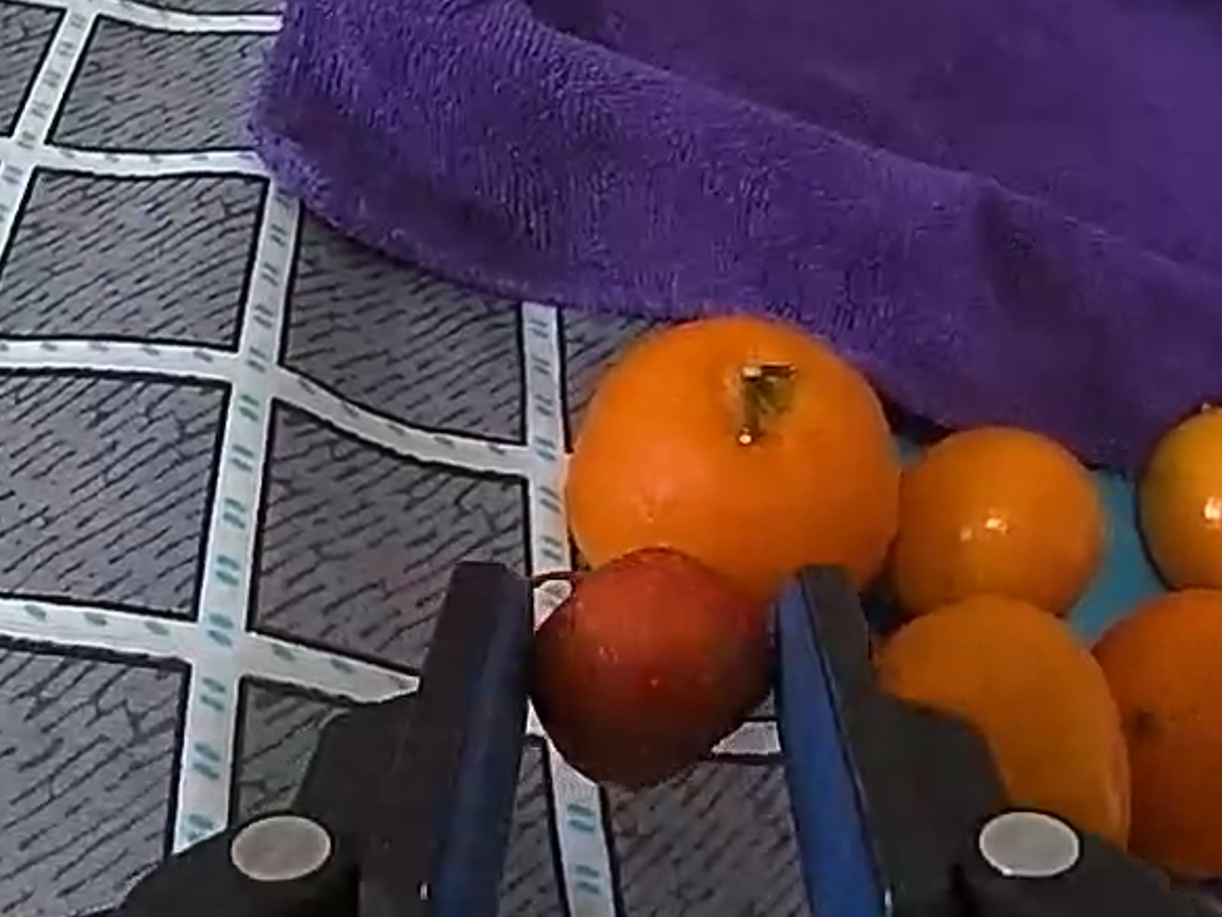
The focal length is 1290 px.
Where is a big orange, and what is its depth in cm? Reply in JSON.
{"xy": [733, 457], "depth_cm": 14.6}
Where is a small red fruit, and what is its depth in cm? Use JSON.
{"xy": [649, 666], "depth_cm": 10.9}
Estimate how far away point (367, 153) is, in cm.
18.6
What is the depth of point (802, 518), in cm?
14.6
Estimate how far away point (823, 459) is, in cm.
14.9
